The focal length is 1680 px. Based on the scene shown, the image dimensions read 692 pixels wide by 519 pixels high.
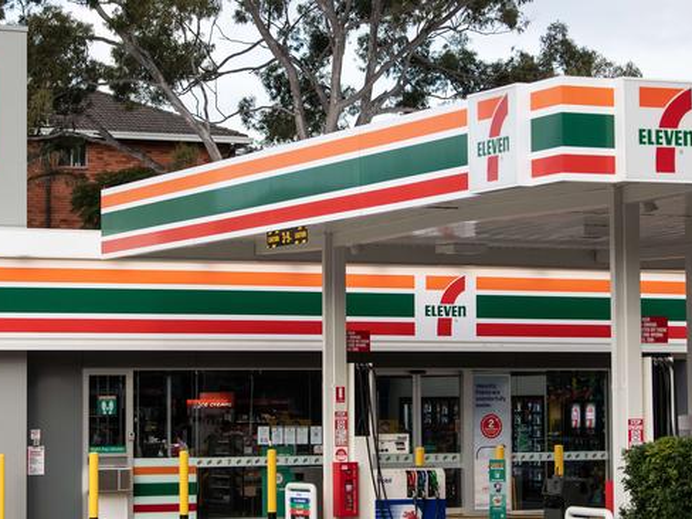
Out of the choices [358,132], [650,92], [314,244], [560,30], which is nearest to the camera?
[650,92]

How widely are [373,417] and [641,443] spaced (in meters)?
6.04

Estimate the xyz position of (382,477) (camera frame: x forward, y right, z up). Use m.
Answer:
(19.77, 0.43, -2.57)

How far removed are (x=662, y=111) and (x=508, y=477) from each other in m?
12.5

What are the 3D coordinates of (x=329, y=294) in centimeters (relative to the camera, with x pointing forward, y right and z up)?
(1967, -19, -41)

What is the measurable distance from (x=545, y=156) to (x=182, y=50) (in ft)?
97.4

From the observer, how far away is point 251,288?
23.6 m

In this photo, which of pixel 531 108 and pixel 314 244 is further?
pixel 314 244

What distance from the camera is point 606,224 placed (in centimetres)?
1902

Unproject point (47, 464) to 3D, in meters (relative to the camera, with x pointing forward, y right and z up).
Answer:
(22.77, -4.06, -2.79)

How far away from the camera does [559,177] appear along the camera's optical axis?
1360 cm

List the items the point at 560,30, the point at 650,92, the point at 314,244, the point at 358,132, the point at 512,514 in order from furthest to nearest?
1. the point at 560,30
2. the point at 512,514
3. the point at 314,244
4. the point at 358,132
5. the point at 650,92

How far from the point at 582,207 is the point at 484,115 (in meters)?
2.16

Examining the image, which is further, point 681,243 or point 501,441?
point 501,441

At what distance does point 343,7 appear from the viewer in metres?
43.8

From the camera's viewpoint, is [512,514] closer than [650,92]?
No

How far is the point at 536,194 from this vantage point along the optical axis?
1579cm

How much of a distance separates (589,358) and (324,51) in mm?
19667

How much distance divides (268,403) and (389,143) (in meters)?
8.76

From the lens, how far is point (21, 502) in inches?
876

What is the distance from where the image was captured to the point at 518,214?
16.8 meters

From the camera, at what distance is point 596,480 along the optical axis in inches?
1041

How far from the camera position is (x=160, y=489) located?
2329cm
